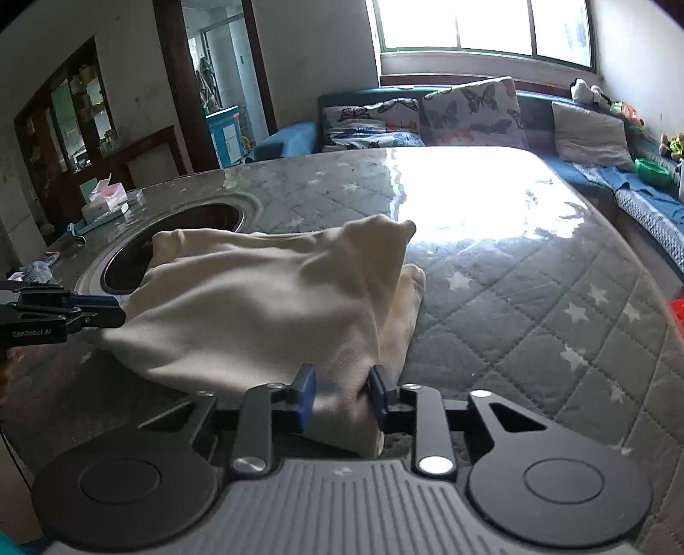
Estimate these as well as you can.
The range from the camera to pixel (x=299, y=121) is 193.9 cm.
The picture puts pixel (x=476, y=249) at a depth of 28.2 cm.
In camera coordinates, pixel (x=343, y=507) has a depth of 4.9 cm.
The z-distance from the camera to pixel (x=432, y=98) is 158.8 cm.
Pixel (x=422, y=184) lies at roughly 41.6 cm from the camera.
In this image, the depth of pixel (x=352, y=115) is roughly 170.6 cm.
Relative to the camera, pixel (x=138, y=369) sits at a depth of 19.7 cm.
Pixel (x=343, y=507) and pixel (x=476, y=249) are 27.8 cm apart.
